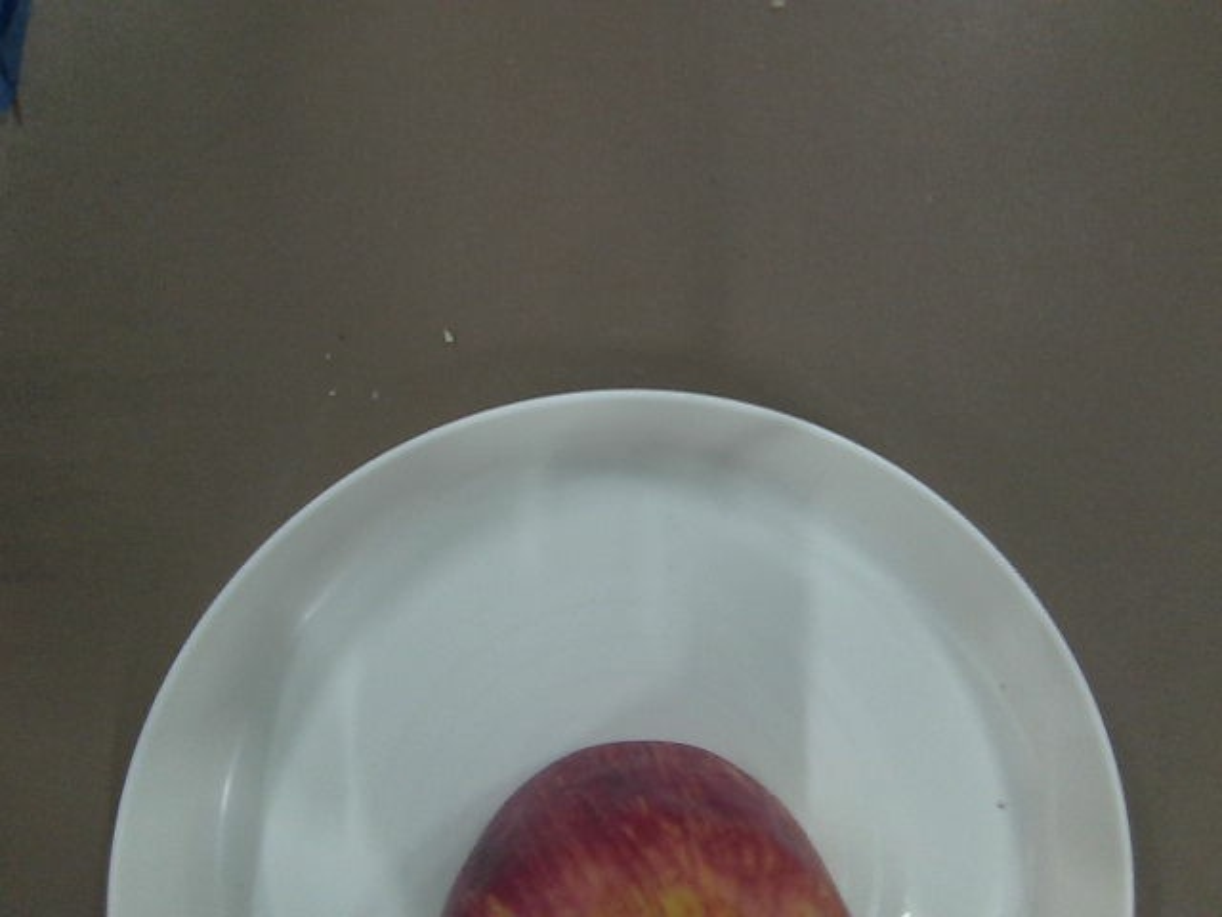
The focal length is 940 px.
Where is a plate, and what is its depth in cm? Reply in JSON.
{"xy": [384, 652], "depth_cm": 19.2}
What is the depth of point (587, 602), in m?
0.195
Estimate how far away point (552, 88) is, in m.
0.207
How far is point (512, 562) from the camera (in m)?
0.194
